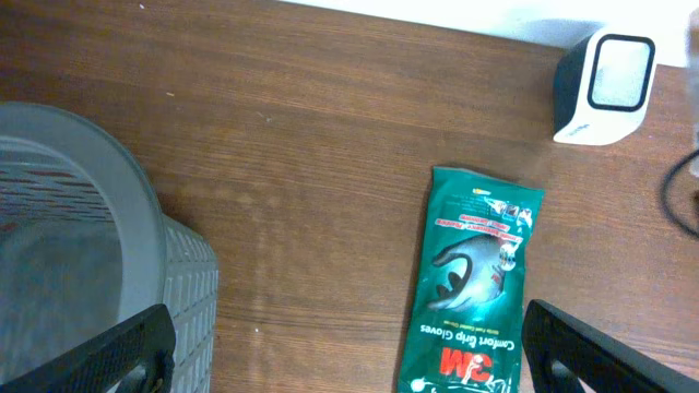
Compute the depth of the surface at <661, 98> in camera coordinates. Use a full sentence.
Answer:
From the lens, the surface at <661, 98> is about 19.8in away.
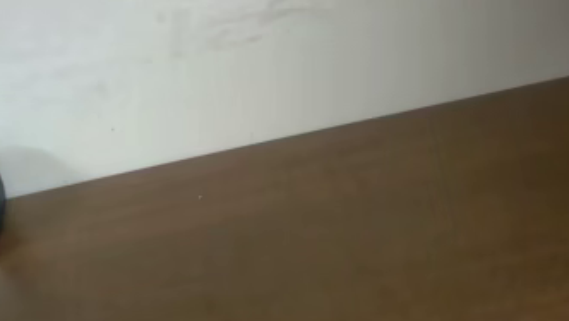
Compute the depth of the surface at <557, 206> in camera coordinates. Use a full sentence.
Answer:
From the lens, the surface at <557, 206> is about 17.6in away.
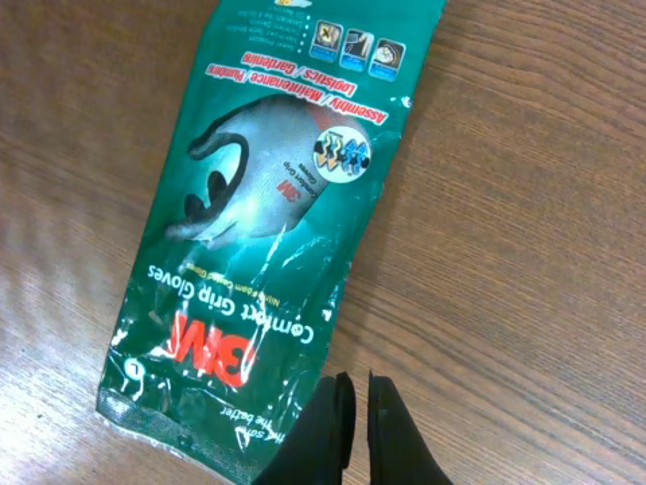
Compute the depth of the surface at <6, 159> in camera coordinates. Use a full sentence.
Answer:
From the lens, the surface at <6, 159> is about 12.8in away.
